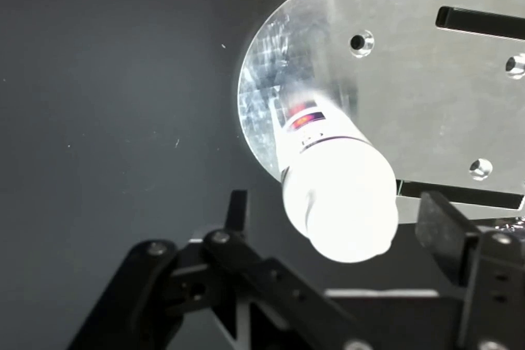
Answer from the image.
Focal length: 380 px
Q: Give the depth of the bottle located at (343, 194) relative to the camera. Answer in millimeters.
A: Around 165 mm.
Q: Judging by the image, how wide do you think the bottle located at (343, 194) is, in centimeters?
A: About 5.3 cm.
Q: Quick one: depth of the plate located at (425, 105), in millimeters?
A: Its depth is about 246 mm.
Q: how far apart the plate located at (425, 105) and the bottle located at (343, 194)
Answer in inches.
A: Roughly 4.7 in.
